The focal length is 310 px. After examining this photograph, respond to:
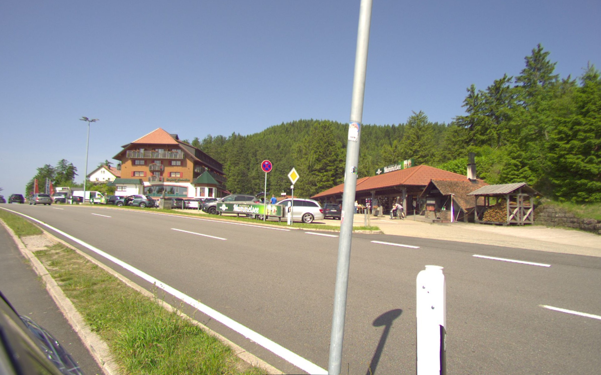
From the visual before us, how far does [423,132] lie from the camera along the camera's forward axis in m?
70.1

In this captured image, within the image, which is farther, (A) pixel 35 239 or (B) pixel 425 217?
(B) pixel 425 217

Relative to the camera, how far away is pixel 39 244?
29.8 feet

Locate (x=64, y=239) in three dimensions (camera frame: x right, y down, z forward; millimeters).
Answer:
(-7168, 1599, 9701)

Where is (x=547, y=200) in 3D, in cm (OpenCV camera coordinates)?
(1711, 95, 2127)

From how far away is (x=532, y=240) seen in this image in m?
14.0

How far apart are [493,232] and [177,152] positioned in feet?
242

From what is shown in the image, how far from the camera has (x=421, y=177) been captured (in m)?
32.0

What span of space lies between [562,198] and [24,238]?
28.2 m

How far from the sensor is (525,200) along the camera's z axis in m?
21.6

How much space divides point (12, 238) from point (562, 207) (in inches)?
1108

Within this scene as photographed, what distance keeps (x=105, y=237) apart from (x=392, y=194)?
32.2 meters

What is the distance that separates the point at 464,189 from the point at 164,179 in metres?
70.8

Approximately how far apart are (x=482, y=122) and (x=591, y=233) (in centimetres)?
4619

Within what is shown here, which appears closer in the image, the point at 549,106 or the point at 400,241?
the point at 400,241

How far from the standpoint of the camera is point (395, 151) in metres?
75.5

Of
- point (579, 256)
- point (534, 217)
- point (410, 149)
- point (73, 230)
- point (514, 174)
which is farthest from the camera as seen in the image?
point (410, 149)

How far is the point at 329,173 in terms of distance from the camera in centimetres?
7149

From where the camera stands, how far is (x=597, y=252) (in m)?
9.84

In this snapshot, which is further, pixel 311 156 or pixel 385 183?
pixel 311 156

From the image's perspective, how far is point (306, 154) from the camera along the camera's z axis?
248ft

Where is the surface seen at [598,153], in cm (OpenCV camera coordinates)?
(1873, -197, 1934)

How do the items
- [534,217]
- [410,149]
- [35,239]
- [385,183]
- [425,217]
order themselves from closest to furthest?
[35,239], [534,217], [425,217], [385,183], [410,149]
